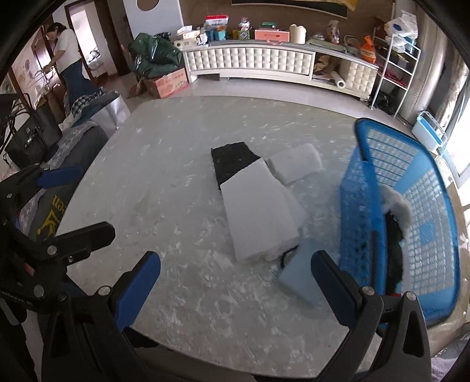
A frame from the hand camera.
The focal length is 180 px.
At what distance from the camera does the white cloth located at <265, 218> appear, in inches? 8.6 in
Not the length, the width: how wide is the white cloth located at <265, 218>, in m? 0.098 m
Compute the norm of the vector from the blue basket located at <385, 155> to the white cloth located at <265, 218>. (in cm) 21.5 cm
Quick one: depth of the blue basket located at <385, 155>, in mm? 198 mm
